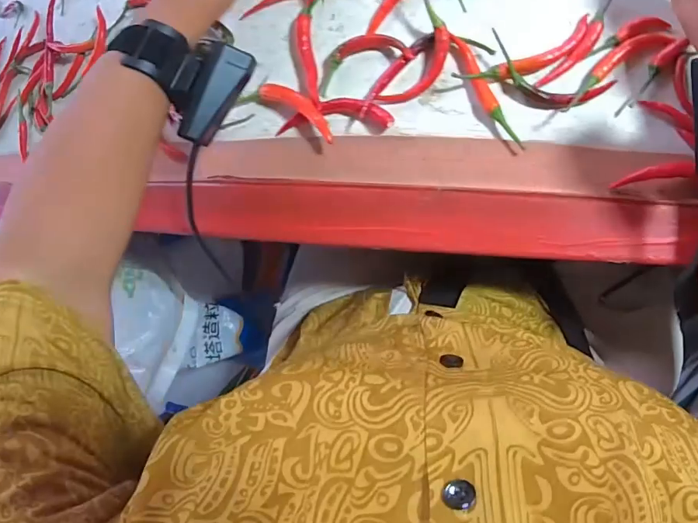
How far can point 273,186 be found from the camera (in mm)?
340

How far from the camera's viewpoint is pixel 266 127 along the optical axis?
358 mm

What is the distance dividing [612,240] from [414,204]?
0.452 ft

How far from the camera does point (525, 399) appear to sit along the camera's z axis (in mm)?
190

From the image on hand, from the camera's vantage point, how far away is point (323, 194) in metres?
0.33

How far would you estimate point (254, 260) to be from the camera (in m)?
0.73

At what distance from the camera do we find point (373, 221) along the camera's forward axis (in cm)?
32.7

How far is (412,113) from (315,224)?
10.5 centimetres

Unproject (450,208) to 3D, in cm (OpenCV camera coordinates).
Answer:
(6.8, -3.5, 31.3)

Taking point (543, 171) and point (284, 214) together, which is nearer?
point (543, 171)

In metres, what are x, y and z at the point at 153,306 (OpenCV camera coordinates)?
(-0.215, 0.051, 0.494)

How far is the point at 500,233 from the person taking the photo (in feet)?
1.01

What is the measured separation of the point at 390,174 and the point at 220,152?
14.7 centimetres

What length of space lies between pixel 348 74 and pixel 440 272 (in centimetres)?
18.8

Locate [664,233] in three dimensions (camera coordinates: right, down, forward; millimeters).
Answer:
(211, -16, 271)

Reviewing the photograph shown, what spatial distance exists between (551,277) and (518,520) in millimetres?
296

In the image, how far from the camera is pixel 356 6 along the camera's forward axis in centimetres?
32.9

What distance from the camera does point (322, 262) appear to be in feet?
1.58

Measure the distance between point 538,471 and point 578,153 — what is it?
22.3 centimetres
